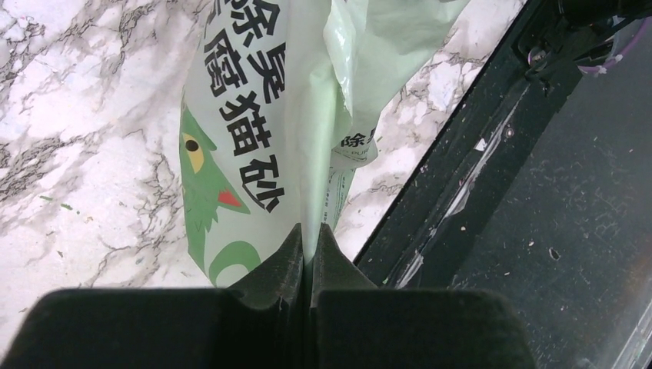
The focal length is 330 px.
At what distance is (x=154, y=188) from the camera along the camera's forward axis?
304 mm

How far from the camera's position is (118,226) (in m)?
0.298

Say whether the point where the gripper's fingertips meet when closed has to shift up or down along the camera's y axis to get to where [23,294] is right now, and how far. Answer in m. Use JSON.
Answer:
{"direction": "down", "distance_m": 0.072}

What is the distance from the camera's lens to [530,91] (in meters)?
0.423

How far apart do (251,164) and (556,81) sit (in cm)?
45.0

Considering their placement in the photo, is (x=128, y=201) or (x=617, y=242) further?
(x=617, y=242)

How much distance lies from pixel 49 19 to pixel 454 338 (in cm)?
36.4

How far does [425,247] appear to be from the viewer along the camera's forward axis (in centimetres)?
40.3

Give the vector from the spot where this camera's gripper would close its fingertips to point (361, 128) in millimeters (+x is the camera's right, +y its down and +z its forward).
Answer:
(21, -44, -6)

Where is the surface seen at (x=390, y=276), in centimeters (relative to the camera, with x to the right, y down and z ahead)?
(7.2, 10.4, 39.3)

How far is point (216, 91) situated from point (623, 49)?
57.5cm

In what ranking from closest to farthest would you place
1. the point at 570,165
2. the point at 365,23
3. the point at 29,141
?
the point at 365,23
the point at 29,141
the point at 570,165

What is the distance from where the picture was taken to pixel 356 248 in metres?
0.376

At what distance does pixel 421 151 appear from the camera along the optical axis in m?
0.387

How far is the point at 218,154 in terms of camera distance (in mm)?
181

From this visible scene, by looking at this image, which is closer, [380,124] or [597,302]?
[380,124]

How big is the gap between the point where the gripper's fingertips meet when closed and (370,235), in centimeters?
24.0

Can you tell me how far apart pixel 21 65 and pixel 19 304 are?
0.198 m

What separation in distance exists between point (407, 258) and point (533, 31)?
0.321 m

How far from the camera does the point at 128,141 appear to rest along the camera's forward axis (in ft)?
0.960

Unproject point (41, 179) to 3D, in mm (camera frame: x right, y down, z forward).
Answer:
(-241, -7, 276)

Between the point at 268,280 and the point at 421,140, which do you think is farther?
the point at 421,140

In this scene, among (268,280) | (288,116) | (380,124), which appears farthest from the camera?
(380,124)

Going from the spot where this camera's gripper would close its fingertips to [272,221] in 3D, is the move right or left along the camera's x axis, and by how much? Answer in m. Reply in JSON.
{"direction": "left", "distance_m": 0.020}

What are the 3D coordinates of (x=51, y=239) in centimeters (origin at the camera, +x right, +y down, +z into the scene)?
(-23.9, 4.4, 28.4)

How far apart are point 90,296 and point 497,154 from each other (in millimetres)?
455

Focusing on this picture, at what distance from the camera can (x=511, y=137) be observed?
423 millimetres
